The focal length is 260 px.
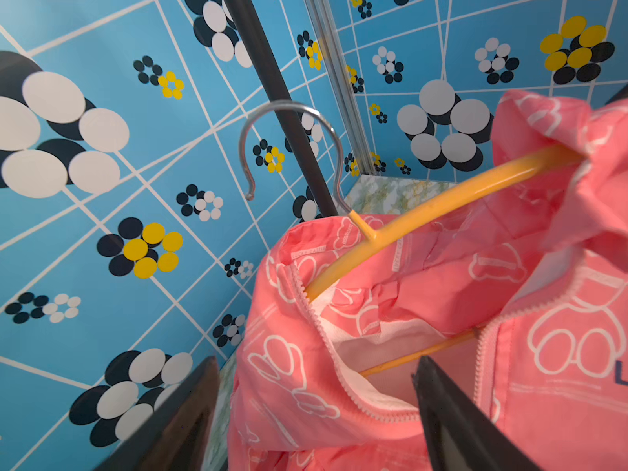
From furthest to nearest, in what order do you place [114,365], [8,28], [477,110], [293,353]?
[477,110], [114,365], [8,28], [293,353]

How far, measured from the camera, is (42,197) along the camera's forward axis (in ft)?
1.108

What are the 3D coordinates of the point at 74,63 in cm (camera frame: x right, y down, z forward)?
(-31.1, -20.9, 32.7)

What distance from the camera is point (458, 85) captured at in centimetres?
54.4

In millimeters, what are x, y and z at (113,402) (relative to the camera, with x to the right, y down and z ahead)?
(-347, 269, 465)

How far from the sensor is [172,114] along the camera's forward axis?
16.61 inches

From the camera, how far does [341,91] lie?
0.690 meters

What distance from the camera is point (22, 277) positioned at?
34.3cm

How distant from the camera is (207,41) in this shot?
0.436 meters

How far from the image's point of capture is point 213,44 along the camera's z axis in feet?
1.455

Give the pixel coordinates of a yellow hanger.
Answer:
[451, 195]

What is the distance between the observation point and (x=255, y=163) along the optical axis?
565 millimetres

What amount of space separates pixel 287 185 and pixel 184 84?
296mm

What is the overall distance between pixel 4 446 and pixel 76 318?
17.1 centimetres

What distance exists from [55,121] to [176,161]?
0.153 m

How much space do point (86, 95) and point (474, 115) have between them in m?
0.698

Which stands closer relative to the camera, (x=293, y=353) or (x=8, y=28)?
(x=293, y=353)

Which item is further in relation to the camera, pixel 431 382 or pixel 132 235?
pixel 132 235
